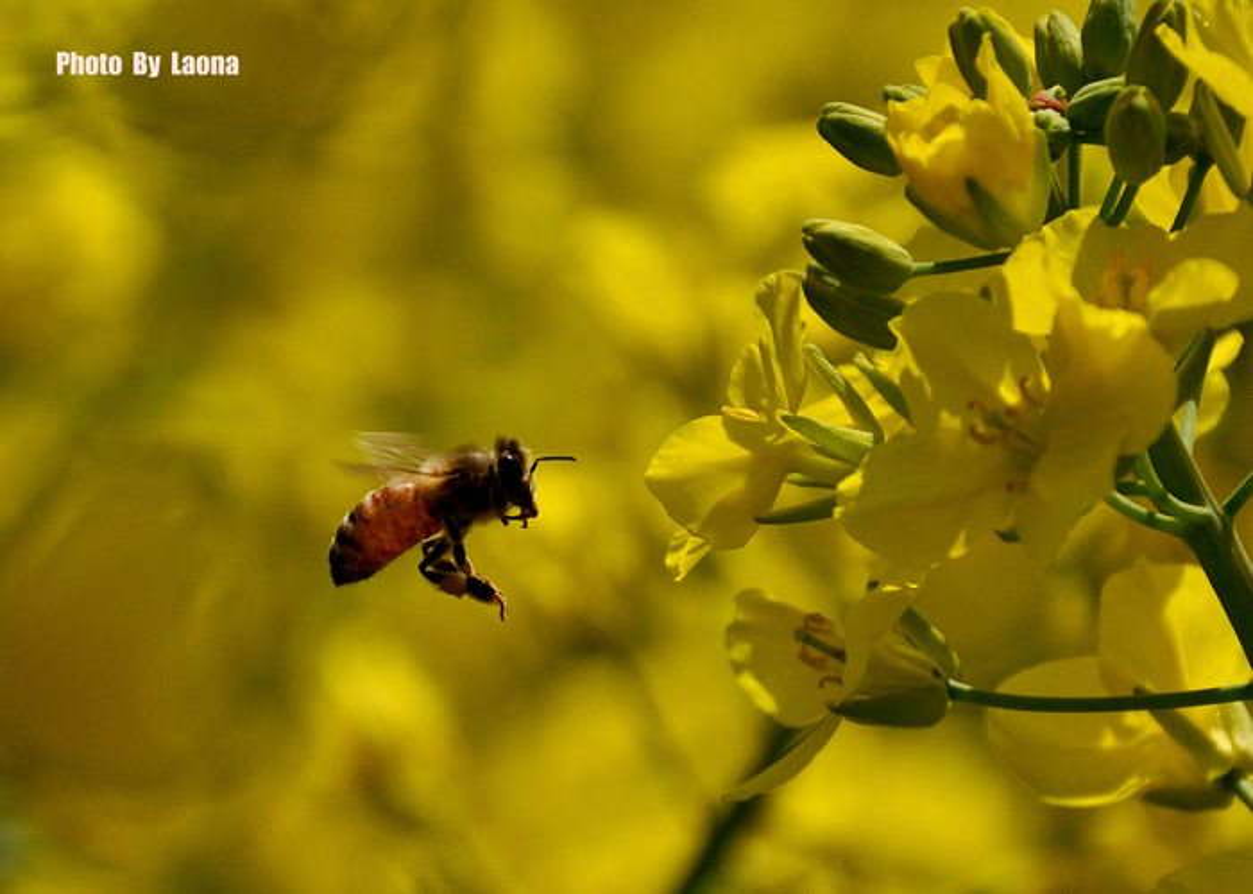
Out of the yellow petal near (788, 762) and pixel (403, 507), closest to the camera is the yellow petal near (788, 762).
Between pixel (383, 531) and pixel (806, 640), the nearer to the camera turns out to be pixel (806, 640).
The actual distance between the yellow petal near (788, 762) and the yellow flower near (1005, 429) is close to 2.4 centimetres.
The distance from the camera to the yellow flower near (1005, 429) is 11.2 centimetres.
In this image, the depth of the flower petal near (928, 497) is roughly 11.0 centimetres.
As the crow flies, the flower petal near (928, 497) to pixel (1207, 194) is 2.6 centimetres.
